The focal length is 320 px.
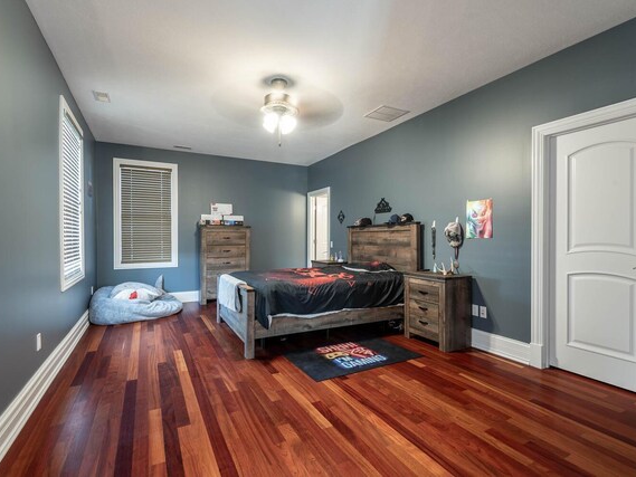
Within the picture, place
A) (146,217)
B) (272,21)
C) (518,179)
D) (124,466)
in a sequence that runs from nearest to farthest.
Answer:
(124,466) → (272,21) → (518,179) → (146,217)

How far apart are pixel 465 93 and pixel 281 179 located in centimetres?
404

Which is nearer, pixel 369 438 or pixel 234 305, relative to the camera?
pixel 369 438

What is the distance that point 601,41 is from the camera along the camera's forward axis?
2.40 m

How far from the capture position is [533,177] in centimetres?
280

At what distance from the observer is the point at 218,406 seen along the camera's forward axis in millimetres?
2184

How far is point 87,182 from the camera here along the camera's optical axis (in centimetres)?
444

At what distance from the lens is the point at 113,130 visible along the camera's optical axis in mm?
4674

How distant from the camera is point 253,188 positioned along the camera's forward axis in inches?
253

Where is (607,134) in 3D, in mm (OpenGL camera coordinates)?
(2223, 798, -2432)

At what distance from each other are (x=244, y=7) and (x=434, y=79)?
1886 millimetres

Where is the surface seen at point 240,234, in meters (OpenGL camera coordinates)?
(-1.36, 0.08, -5.76)

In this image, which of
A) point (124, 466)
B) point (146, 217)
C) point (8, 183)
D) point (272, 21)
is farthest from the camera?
point (146, 217)

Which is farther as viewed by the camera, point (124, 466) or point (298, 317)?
point (298, 317)

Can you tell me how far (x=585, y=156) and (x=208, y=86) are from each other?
3443mm

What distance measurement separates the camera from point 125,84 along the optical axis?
3.26 m

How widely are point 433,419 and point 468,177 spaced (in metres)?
2.43

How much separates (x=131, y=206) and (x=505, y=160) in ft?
18.1

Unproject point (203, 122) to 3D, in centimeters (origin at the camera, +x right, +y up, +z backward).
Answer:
(-150, 153, -431)

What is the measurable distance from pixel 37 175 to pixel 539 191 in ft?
13.1

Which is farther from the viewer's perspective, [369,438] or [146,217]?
[146,217]

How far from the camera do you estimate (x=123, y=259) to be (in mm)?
5463

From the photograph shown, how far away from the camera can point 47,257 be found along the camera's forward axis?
8.66 ft
